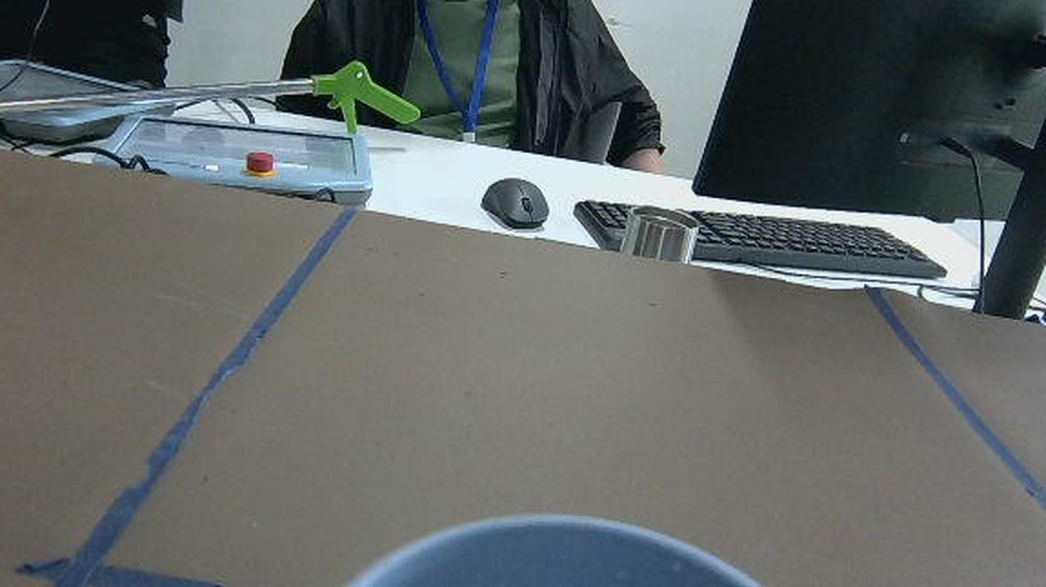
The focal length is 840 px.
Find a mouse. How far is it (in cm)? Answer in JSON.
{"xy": [513, 200], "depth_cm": 99.6}
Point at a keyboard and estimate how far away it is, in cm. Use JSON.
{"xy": [732, 237], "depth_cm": 101.0}
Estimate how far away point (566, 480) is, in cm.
36.3
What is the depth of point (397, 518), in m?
0.324
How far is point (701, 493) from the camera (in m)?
0.370
